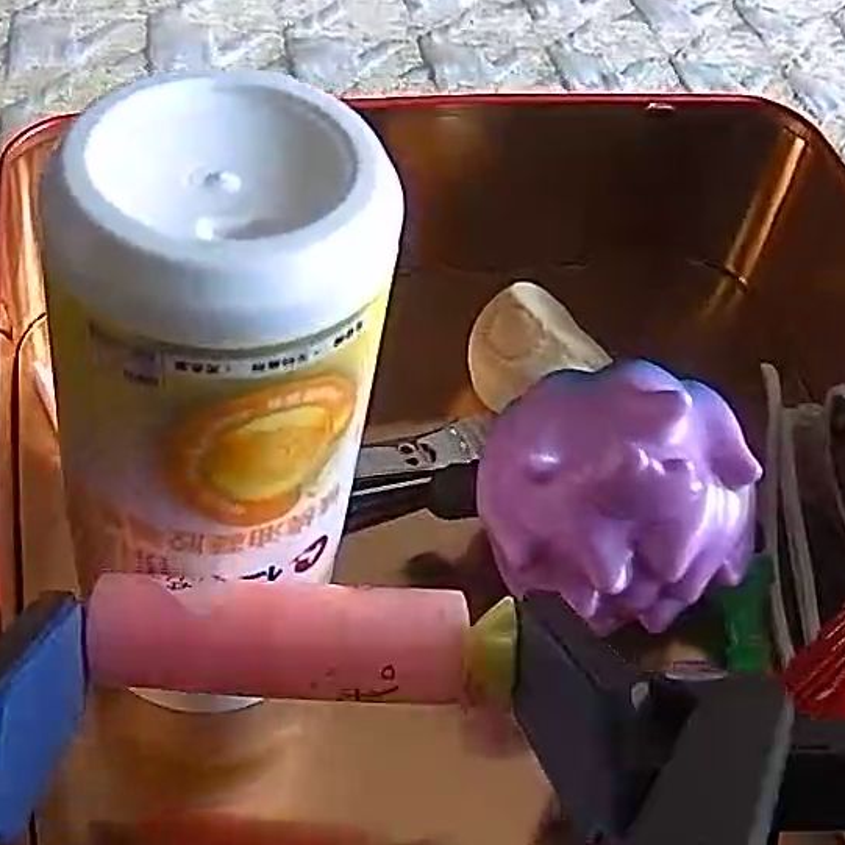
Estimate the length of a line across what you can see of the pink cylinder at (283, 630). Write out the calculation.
Physical span ≈ 1.5 cm
Edges: (281, 698), (286, 581)
Span in the image = √((286 - 281)² + (698 - 581)²) = 117 px
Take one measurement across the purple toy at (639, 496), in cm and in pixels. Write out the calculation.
Physical span ≈ 5.0 cm
Edges: (473, 492), (756, 500)
Span in the image = √((756 - 473)² + (500 - 492)²) = 283 px
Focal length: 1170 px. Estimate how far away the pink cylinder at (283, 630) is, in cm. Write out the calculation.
Depth = focal length · physical span / span in the image = 1170 · 1.5 / 117 = 15.0 cm
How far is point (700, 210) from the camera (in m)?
0.27
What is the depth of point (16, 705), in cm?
11.0
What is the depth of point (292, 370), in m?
0.14
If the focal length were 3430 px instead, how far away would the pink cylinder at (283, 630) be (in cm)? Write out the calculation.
Depth = focal length · physical span / span in the image = 3430 · 1.5 / 117 = 44.0 cm
